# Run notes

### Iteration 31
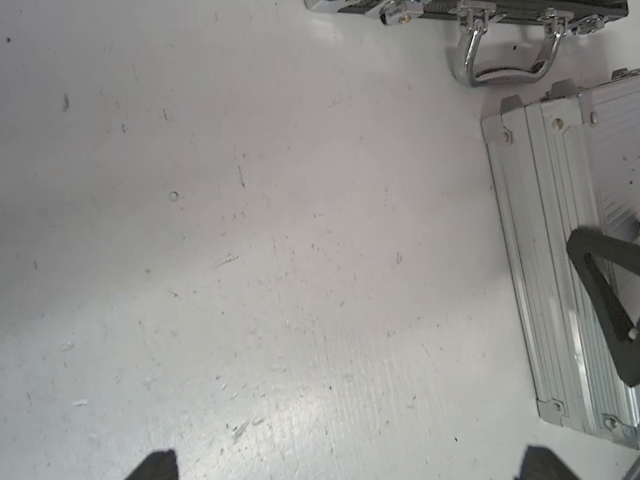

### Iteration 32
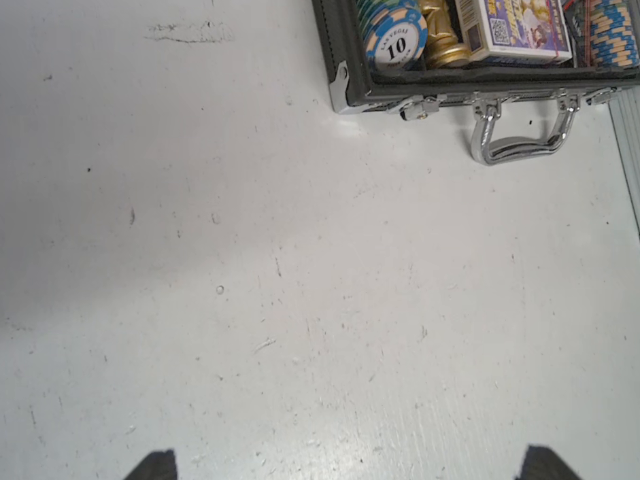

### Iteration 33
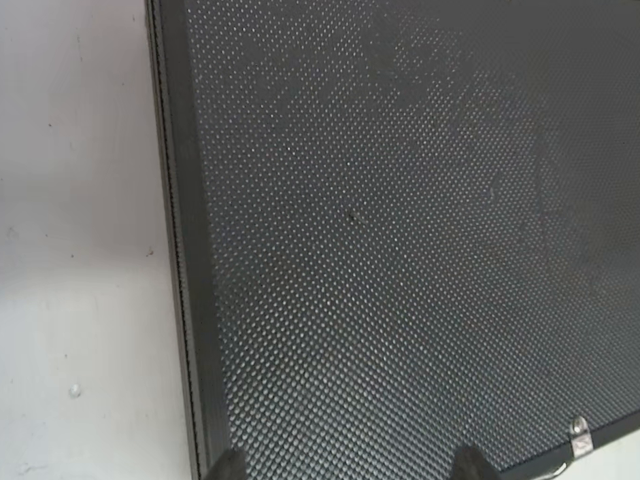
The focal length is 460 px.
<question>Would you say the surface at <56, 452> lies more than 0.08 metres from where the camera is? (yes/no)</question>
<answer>Yes.</answer>
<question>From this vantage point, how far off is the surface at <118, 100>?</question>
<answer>0.181 metres.</answer>
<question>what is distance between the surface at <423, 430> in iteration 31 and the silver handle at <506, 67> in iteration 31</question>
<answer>0.225 metres.</answer>
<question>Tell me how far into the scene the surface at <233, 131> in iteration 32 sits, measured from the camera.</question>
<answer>0.213 metres.</answer>
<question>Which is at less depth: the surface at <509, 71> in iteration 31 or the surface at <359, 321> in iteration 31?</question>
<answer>The surface at <359, 321> in iteration 31.</answer>
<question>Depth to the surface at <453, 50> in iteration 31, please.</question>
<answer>0.289 metres.</answer>
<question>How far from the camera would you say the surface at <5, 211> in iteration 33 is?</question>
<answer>0.165 metres.</answer>
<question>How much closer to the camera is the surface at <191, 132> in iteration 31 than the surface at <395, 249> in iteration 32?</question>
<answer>0.085 metres.</answer>
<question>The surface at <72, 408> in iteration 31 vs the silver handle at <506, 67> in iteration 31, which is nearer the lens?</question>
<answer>The surface at <72, 408> in iteration 31.</answer>
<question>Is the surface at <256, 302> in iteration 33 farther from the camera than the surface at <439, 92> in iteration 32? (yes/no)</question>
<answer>No.</answer>
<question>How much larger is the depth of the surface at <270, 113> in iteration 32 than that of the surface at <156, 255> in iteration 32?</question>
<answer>0.034 metres.</answer>
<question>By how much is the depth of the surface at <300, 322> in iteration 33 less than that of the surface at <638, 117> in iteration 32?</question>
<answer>0.247 metres.</answer>
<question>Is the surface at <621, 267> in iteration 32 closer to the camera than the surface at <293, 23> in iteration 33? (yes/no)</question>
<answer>No.</answer>
